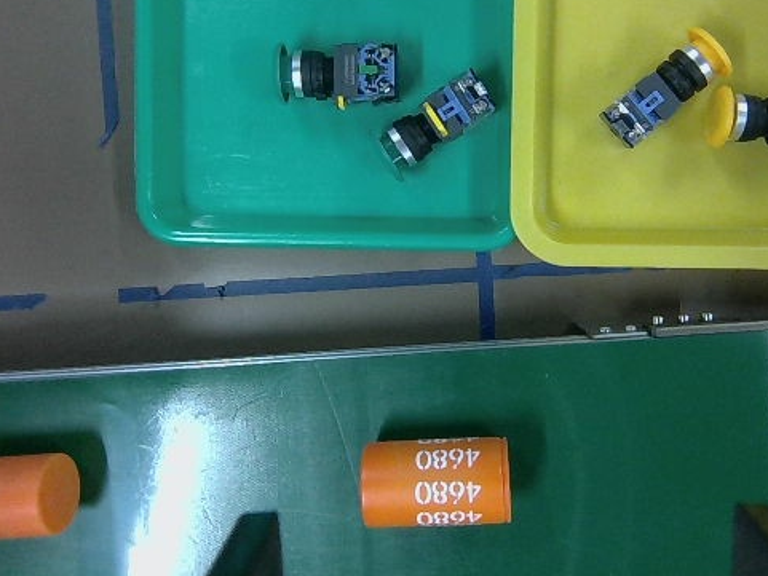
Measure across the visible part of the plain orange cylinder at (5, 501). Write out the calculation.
Physical span ~ 4.5 cm
Edge pixels: (3, 456), (8, 537)
Apparent span = sqrt((8 - 3)**2 + (537 - 456)**2) = 81 px
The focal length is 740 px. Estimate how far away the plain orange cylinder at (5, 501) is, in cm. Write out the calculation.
Distance = focal length * physical span / apparent span = 740 * 4.5 / 81 = 41.1 cm
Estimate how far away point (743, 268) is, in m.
0.489
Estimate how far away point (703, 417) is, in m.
0.426
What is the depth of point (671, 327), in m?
0.422
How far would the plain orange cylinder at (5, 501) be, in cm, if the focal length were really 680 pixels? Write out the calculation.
Distance = focal length * physical span / apparent span = 680 * 4.5 / 81 = 37.8 cm
